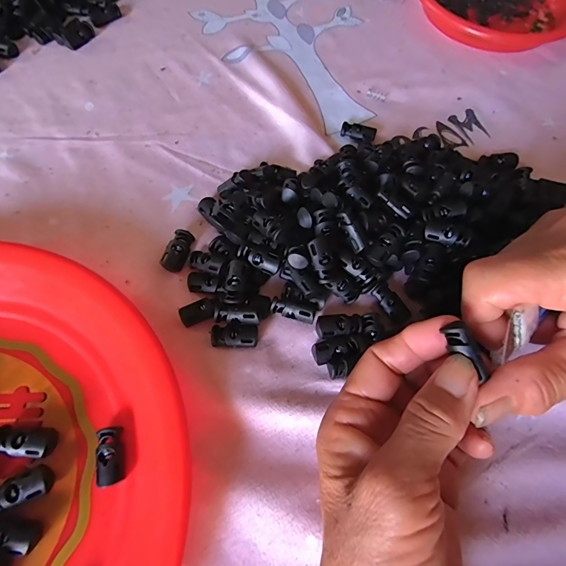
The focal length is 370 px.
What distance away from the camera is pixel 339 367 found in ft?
0.699

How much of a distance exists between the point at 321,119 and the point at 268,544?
292 mm

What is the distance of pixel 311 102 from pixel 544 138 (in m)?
0.194

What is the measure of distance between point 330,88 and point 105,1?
0.747ft

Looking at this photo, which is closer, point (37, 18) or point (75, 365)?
point (75, 365)

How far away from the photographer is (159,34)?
1.096ft

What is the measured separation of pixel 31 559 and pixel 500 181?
34.2 cm

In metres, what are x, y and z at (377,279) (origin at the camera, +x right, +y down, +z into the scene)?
(0.061, -0.002, 0.239)

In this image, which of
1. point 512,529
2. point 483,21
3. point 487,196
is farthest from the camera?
point 483,21

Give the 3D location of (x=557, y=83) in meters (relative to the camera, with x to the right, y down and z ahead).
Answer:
(0.241, -0.175, 0.318)

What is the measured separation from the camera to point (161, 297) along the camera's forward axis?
23.6cm

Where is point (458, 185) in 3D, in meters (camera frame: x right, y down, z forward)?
(0.122, -0.068, 0.254)

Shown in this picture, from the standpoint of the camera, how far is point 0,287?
21.7 cm

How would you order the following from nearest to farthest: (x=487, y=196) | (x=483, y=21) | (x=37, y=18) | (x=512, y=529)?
(x=512, y=529)
(x=487, y=196)
(x=37, y=18)
(x=483, y=21)

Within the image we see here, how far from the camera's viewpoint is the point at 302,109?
295 mm

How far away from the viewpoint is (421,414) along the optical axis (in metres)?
0.150

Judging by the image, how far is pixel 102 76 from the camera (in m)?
0.310

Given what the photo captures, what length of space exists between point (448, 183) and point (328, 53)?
0.590 feet

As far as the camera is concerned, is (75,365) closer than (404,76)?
Yes

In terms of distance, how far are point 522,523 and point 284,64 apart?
36.5cm

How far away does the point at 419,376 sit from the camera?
190 mm

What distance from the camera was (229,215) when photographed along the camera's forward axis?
0.763 feet

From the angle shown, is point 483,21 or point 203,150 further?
point 483,21
